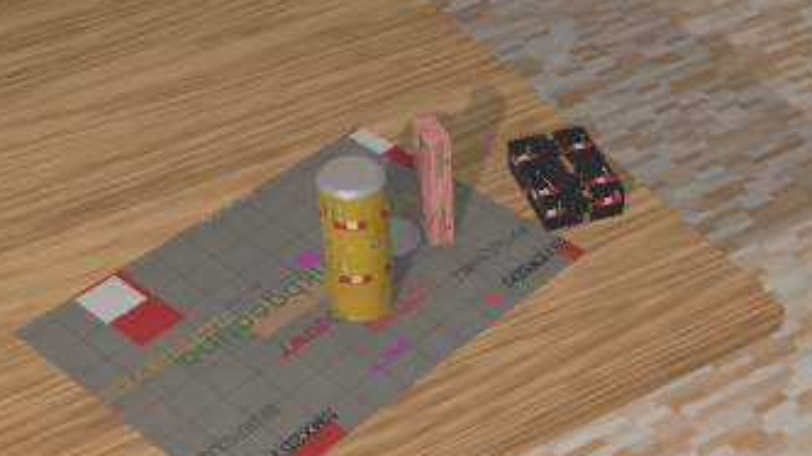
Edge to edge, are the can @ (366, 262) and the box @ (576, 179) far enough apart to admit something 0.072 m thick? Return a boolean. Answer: True
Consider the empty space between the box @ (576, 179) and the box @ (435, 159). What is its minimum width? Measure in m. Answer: 0.080 m
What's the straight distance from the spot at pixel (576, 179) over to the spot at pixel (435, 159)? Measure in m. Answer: 0.145 m
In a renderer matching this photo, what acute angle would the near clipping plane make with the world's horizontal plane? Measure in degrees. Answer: 51 deg
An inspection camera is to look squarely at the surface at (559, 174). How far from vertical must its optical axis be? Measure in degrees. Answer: 0 deg
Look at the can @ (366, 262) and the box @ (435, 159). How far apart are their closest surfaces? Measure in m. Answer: 0.065 m
